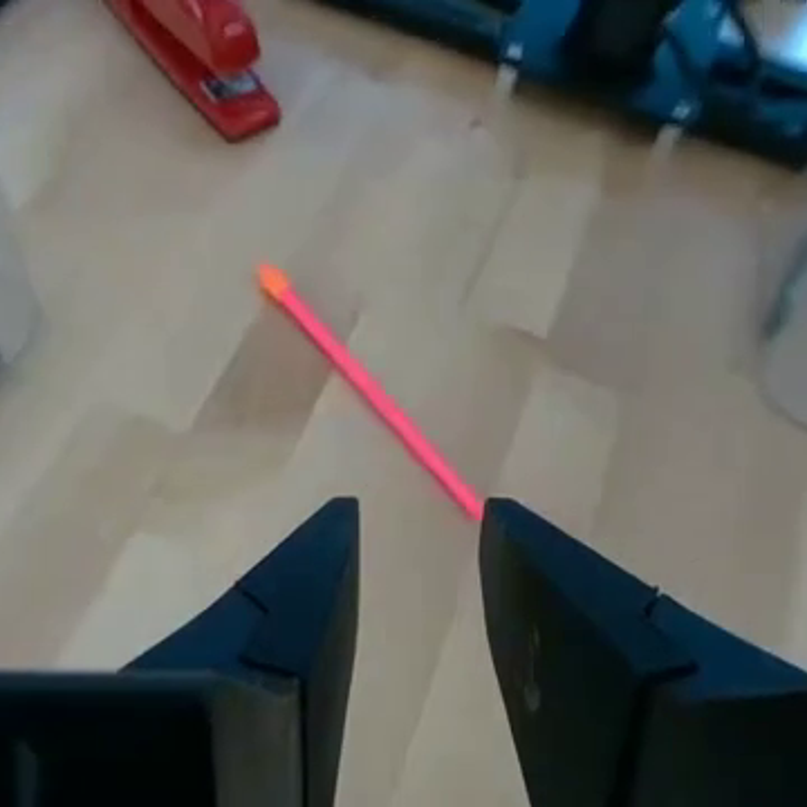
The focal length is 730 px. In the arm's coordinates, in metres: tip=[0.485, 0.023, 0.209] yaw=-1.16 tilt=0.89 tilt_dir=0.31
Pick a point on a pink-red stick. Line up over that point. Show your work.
Pink-red stick: pixel (276, 288)
Where the gripper would land: (322, 723)
Offset right in the picture ≈ -0.029 m
Offset up in the picture ≈ 0.208 m
Picture right, in the arm's axes = (cos(yaw), sin(yaw)) = (cos(-1.16), sin(-1.16)) = (0.399, -0.917)
Picture up, in the arm's axes = (-sin(yaw), cos(yaw)) = (0.917, 0.399)
Move = offset right × picture right + offset up × picture up = -0.029 × (0.399, -0.917) + 0.208 × (0.917, 0.399) = (0.179, 0.110) m
Goal = tip + move = (0.485, 0.023) + (0.179, 0.110) = (0.664, 0.133) m
Length of the move = √(0.179² + 0.110²) = 0.210 m
Lined up before the move (within 0.02 m)? 0.210 ≥ 0.02, so no
